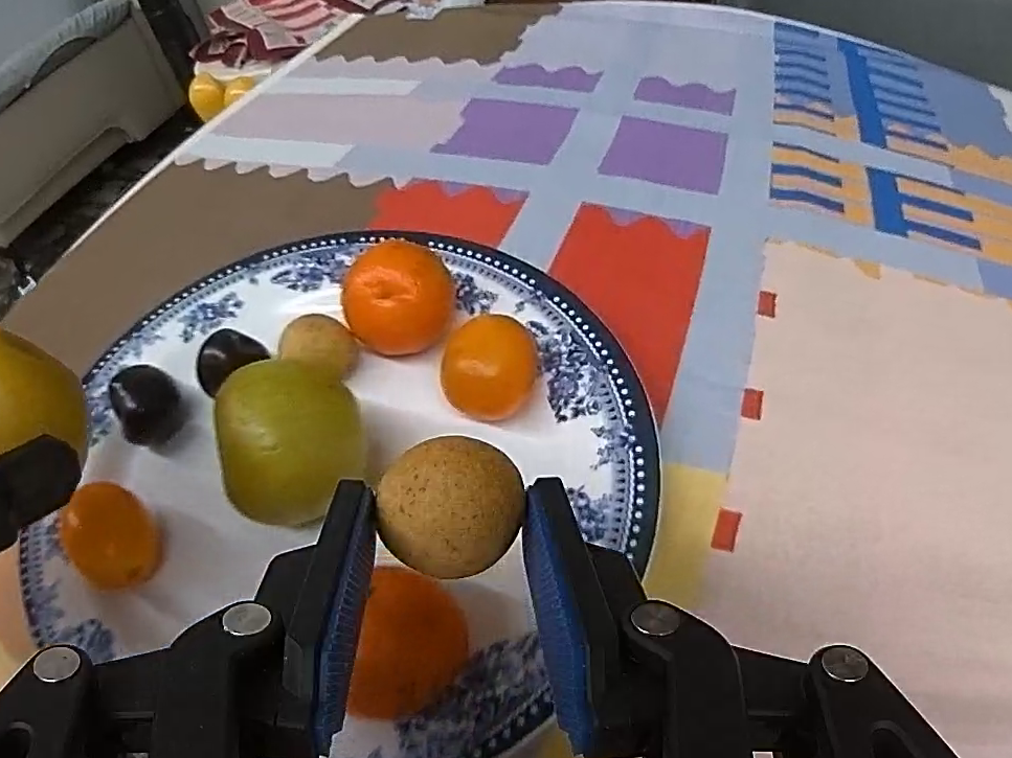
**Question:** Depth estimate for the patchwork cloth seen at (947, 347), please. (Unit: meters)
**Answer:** 0.200 meters

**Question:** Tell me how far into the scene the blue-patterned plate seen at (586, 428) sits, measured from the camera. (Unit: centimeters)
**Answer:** 19.2 centimeters

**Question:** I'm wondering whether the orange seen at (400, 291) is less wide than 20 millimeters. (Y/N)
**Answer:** N

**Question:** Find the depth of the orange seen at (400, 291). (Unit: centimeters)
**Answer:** 21.4 centimeters

